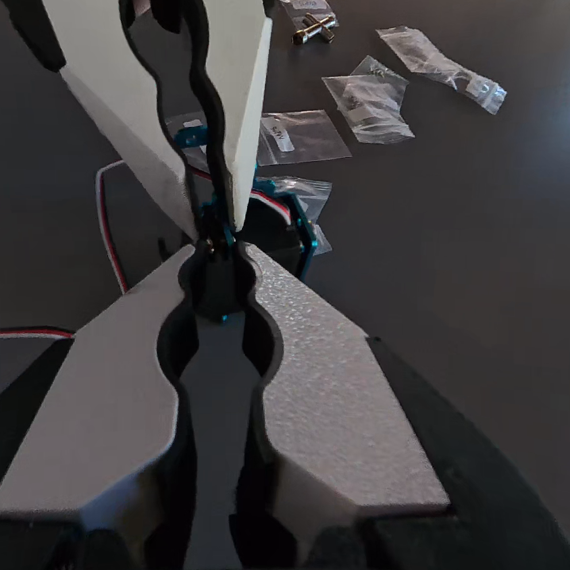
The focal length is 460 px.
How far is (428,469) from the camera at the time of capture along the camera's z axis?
7.2cm

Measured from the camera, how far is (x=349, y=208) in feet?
0.844

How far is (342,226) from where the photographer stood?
0.816ft

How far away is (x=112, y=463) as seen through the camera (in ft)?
0.220

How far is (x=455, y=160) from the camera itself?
306mm

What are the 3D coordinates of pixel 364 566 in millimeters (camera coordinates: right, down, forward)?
(9, 35, 59)

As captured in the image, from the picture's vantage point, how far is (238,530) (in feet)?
0.509

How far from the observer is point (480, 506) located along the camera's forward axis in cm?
6.8

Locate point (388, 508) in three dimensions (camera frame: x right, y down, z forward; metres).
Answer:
(0.014, 0.031, 0.066)

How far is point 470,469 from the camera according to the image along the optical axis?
7.3cm

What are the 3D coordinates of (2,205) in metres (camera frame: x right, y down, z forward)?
(-0.130, -0.036, 0.196)

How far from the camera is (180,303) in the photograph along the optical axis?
0.335 ft
